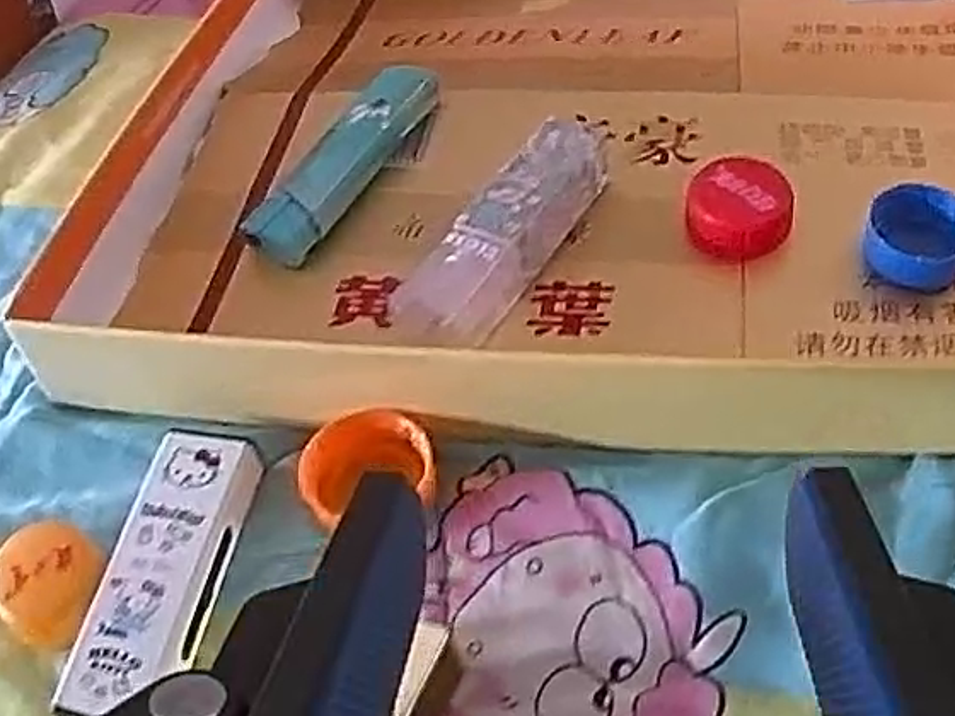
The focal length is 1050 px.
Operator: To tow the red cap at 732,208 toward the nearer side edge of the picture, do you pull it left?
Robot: no
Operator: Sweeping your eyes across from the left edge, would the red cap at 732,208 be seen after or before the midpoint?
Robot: after
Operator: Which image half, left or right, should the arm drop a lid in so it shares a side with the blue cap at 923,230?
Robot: right
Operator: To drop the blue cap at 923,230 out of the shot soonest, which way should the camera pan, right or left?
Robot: left
